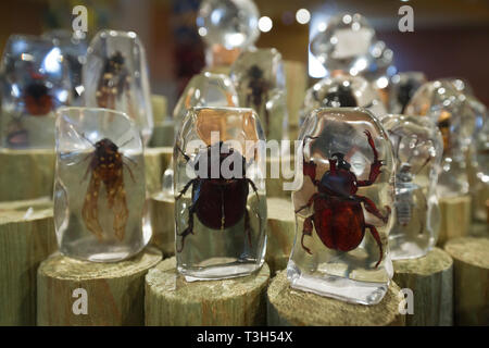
1. What is the distance between pixel (x=316, y=186) and the clear resin block at (x=343, y=208), measured point to point in mm? Roughly is fine. Leave out the unit.
14
2. How much more distant from the viewpoint is the blurry resin block in background at (x=414, y=185) than the clear resin block at (x=343, y=208) in mm? Roughly is fine. Leave out the unit.
52
3. For this image, determine the depth of the wooden log stand at (x=327, y=308). Report lengths in mm. Roughly is fine. Leave out the unit.
215
4. Depth reading at pixel (x=188, y=149) in mm? Roughly is fine. Leave out the unit.
234
5. Distance from camera to pixel (x=381, y=266): does it exceed 100 millimeters?
yes
